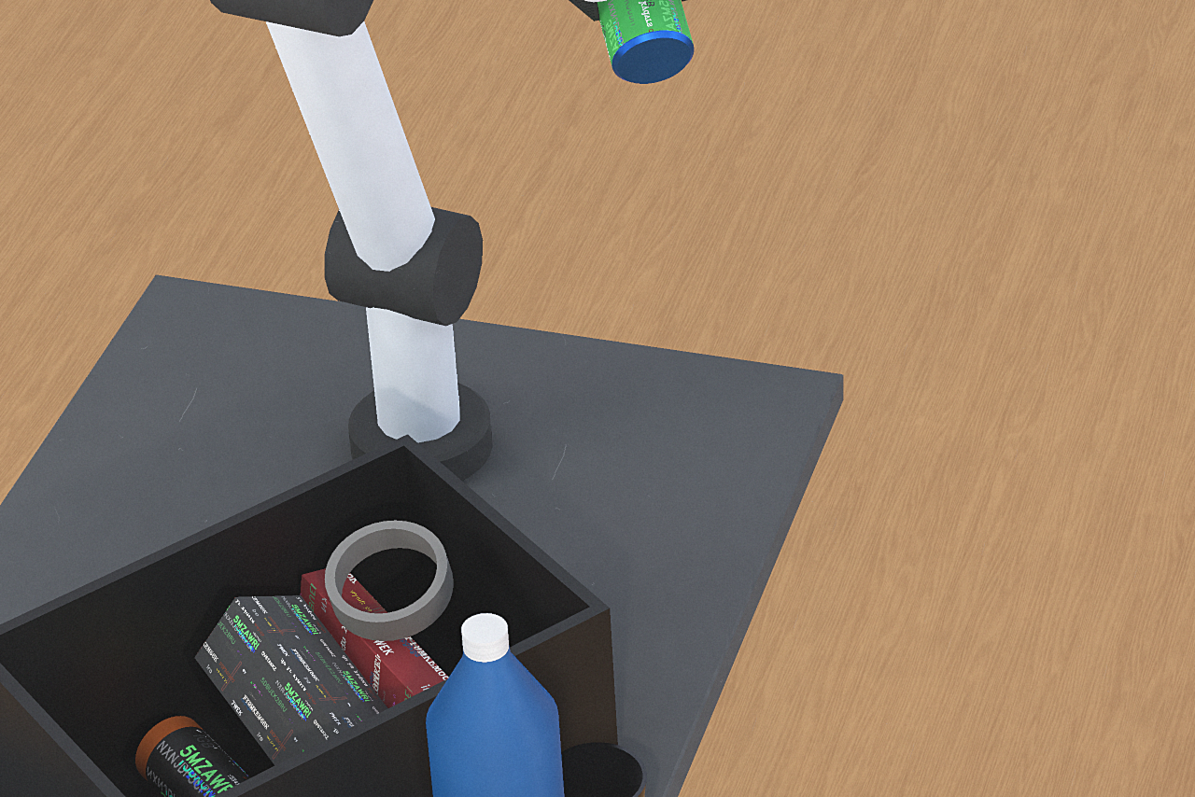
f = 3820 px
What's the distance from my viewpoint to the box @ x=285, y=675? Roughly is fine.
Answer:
about 9 feet
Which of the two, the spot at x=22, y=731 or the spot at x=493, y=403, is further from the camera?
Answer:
the spot at x=493, y=403
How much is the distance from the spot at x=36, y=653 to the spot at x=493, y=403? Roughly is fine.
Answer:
about 2 feet
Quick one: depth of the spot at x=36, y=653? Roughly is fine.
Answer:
about 9 feet
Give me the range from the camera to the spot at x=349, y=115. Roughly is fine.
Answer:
about 9 feet
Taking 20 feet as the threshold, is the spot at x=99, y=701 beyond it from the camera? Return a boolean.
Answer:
false
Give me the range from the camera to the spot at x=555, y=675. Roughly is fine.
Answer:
about 9 feet
